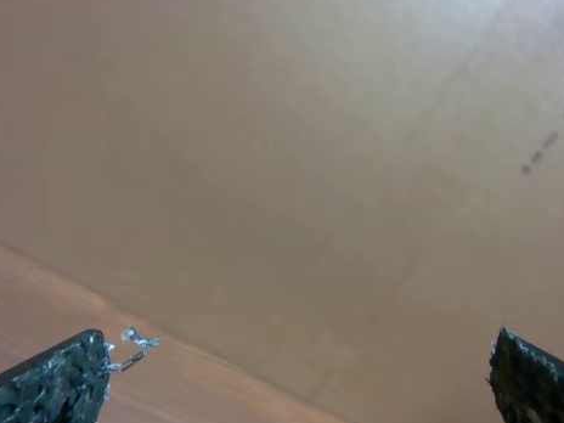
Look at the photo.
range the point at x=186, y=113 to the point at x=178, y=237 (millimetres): 179
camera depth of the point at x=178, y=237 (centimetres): 59.4
